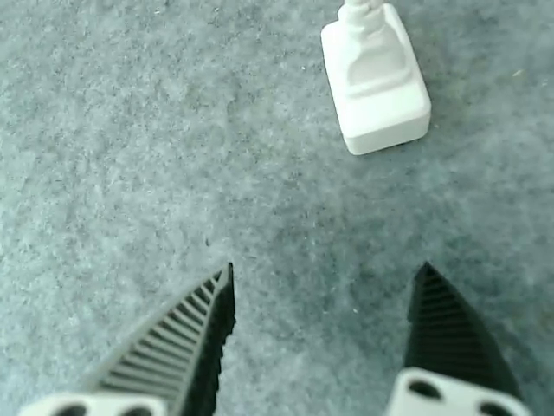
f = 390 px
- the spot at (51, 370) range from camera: 7 inches
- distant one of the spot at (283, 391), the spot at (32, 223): The spot at (32, 223)
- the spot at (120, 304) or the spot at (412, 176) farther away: The spot at (120, 304)
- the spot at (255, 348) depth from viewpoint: 6 inches
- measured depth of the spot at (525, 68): 5 inches
